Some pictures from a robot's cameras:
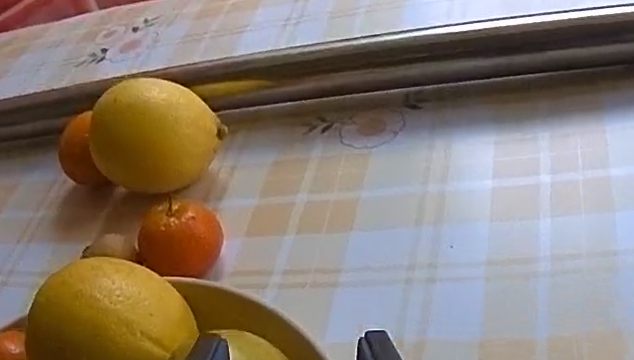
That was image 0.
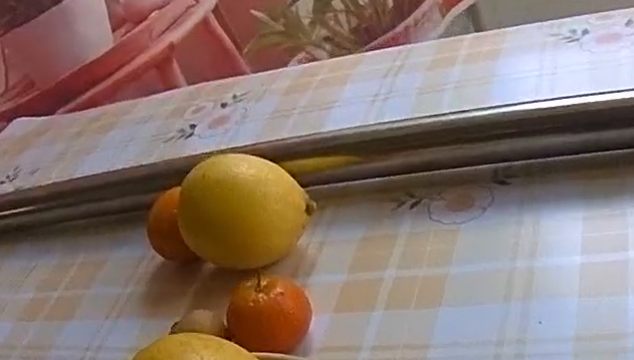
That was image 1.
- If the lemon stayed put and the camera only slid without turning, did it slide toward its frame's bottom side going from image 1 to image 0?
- yes
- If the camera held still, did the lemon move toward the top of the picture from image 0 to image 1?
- no
